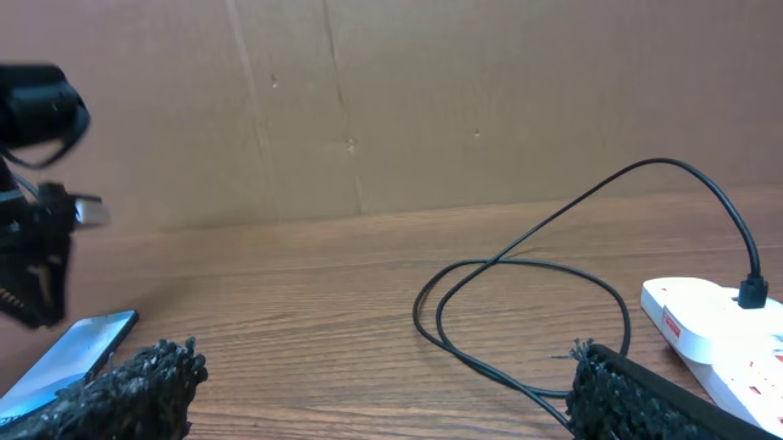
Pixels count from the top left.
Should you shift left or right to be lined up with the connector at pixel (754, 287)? Right.
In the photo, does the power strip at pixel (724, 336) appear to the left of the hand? No.
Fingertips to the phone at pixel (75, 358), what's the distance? 44.9 cm.
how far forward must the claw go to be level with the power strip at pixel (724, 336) 13.2 cm.
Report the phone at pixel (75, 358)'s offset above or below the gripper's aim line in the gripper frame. 22.2 cm down.
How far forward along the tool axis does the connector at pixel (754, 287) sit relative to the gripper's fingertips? 14.8 cm.
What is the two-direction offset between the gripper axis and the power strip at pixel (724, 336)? 21.9 cm right, 10.6 cm down.
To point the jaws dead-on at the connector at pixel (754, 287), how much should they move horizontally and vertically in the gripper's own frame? 24.2 cm right, 7.9 cm down.
